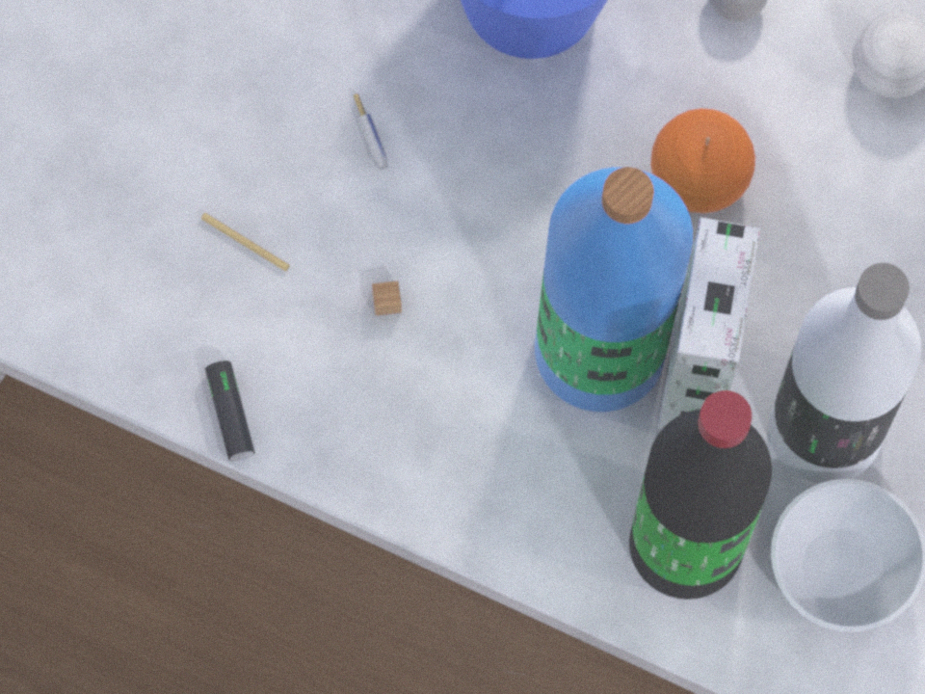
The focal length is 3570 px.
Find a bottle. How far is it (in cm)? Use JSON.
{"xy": [700, 498], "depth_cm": 214.3}
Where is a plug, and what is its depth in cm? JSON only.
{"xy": [371, 136], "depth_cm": 242.3}
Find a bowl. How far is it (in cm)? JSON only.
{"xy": [848, 555], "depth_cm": 234.8}
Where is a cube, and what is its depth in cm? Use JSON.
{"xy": [386, 298], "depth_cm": 238.1}
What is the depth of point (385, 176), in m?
2.425
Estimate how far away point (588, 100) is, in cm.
244.4
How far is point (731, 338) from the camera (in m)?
2.199
